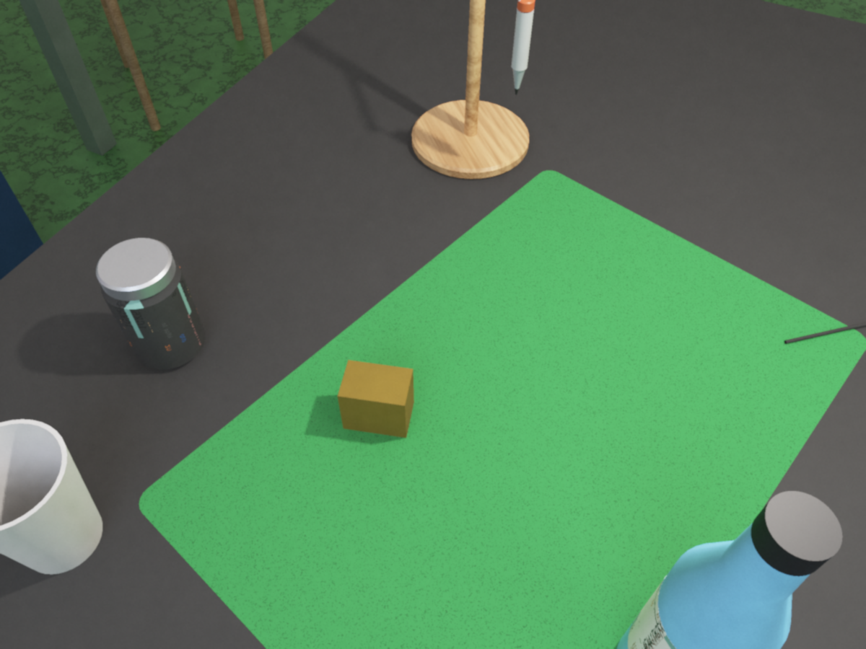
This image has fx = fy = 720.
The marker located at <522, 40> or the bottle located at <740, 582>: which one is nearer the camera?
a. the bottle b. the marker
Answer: a.
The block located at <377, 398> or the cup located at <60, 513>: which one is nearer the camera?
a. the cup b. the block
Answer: a.
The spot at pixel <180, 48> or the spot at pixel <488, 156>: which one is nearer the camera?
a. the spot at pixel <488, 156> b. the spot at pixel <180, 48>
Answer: a.
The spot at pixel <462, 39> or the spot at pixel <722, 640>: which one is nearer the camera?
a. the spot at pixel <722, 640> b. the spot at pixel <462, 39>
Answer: a.
